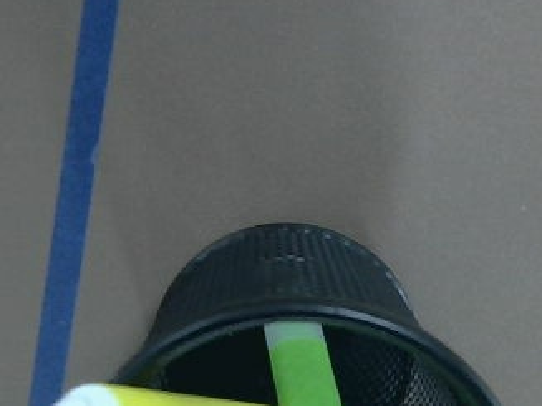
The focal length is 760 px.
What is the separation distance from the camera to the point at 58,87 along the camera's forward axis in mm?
225

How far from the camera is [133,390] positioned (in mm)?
129

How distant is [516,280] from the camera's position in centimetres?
23.6

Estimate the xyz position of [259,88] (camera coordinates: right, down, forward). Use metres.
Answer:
(-0.003, -0.033, 0.226)

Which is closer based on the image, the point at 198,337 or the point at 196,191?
the point at 198,337

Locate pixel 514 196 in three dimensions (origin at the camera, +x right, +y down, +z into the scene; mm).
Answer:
(73, -2, 232)

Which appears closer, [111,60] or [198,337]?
[198,337]

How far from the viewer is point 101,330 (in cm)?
23.7

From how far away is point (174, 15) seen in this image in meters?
0.22

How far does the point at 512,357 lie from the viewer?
0.24 metres

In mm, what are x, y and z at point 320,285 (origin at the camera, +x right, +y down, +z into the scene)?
(11, 18, 166)

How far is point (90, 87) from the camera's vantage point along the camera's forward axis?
225 millimetres

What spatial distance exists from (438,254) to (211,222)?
2.76 inches

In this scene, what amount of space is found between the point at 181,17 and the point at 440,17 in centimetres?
7.4

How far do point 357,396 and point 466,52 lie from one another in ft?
0.36

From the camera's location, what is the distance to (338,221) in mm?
231

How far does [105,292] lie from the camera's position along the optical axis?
235mm

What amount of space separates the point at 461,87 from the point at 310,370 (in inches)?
3.89

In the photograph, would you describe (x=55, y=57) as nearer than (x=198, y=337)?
No

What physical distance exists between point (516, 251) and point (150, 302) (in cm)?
11.4

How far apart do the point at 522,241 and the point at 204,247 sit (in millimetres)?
97
